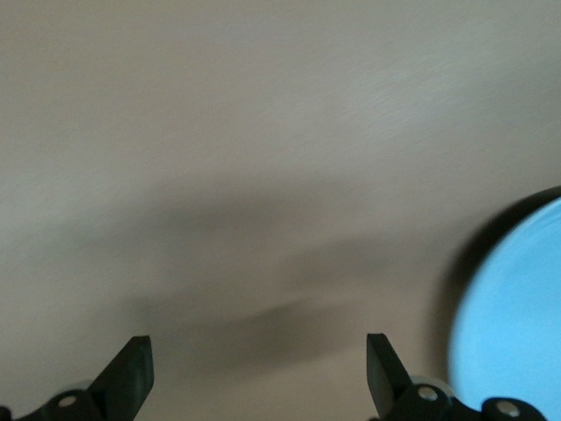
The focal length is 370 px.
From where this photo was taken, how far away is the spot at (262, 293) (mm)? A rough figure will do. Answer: 231 millimetres
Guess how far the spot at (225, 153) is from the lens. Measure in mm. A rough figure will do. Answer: 220 millimetres
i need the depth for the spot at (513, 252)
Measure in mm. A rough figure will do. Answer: 216 millimetres
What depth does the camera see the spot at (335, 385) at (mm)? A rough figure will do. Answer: 237 millimetres
